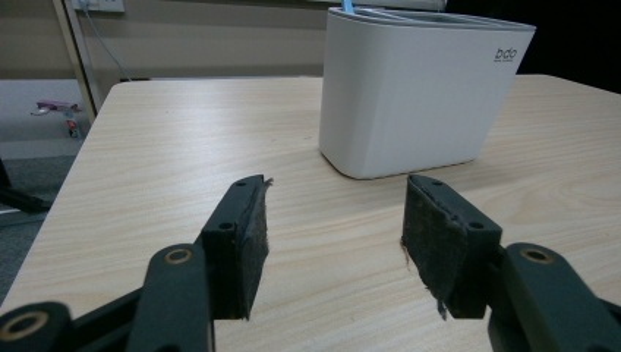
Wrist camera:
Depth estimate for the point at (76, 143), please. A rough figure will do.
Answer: about 1.5 m
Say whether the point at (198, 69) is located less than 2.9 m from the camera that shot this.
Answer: yes
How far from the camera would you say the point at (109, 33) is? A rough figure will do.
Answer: about 1.3 m
